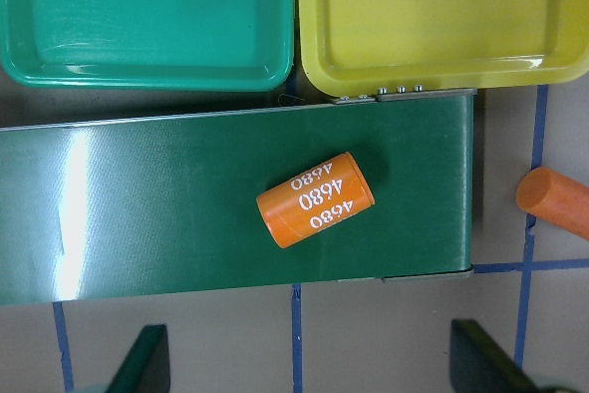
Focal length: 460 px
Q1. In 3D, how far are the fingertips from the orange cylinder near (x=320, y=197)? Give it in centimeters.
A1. 19.4 cm

